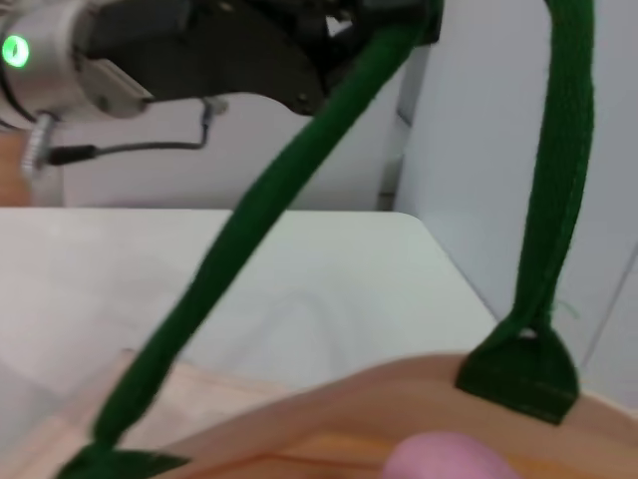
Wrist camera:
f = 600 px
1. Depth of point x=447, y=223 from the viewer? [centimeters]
68.9 centimeters
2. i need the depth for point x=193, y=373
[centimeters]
46.2 centimeters
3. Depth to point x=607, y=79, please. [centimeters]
45.4 centimeters
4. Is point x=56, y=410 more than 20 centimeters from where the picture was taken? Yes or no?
yes
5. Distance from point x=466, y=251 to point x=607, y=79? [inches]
9.6 inches
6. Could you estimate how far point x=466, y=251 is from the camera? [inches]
25.6 inches
